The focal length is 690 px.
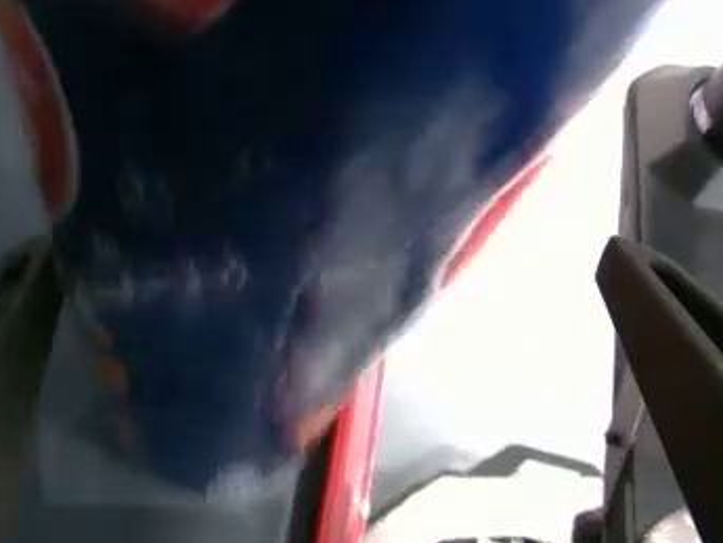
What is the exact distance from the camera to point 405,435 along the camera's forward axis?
3.801ft

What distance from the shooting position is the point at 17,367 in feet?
0.319

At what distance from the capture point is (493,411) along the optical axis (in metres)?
1.170

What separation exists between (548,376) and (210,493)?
3.548ft

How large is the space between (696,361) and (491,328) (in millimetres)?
1167

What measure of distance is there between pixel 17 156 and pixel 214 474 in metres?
0.148

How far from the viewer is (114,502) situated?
0.190 metres

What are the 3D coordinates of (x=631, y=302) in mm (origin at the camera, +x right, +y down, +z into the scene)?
(45, 6, 120)

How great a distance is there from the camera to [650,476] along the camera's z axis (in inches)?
15.86

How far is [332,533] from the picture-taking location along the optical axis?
20.7 centimetres

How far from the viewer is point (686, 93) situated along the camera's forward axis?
51.1 centimetres

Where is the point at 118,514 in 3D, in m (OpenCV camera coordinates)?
(-0.070, 0.070, 0.189)

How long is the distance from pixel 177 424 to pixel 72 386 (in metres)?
0.083

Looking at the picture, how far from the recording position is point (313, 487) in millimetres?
207

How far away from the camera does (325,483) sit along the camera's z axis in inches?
8.26

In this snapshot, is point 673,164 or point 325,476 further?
point 673,164

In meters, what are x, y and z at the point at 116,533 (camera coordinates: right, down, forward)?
(-0.070, 0.075, 0.186)

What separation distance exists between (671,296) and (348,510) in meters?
0.143

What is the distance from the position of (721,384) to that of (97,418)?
0.549 feet

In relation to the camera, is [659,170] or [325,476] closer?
[325,476]
